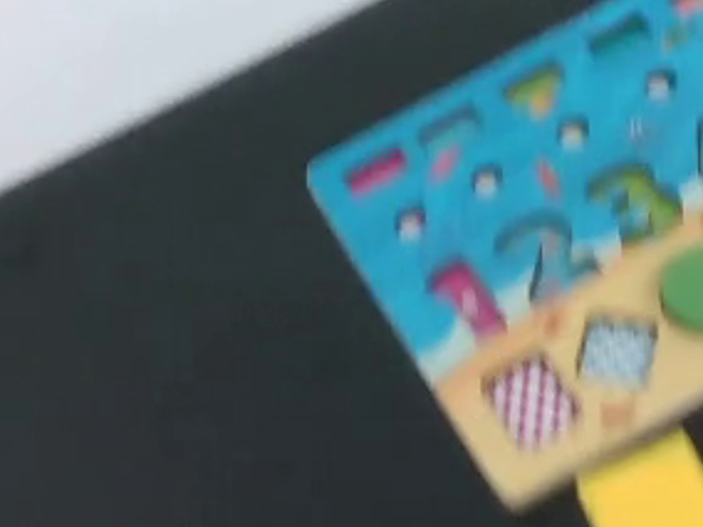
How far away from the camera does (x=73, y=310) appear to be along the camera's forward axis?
24.09 inches

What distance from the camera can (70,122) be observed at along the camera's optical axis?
26.41 inches

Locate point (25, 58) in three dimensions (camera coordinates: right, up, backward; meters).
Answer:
(-0.134, 0.086, -0.643)

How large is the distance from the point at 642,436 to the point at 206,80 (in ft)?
0.95

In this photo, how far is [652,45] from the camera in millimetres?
586

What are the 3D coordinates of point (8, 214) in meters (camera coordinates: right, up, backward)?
(-0.144, 0.022, -0.662)

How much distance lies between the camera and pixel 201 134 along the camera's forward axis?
25.85 inches

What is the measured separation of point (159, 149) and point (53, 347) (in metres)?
0.10

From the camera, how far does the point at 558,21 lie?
62.1 centimetres

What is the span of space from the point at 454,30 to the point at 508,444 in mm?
217

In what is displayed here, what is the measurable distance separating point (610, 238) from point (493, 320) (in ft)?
0.17

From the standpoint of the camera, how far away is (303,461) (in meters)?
0.53

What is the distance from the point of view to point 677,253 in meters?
0.52

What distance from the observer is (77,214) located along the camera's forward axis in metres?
0.65

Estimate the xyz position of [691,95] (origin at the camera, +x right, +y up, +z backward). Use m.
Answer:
(0.130, 0.064, -0.564)

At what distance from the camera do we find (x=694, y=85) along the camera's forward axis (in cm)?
56.6

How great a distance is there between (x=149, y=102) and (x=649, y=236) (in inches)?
10.05
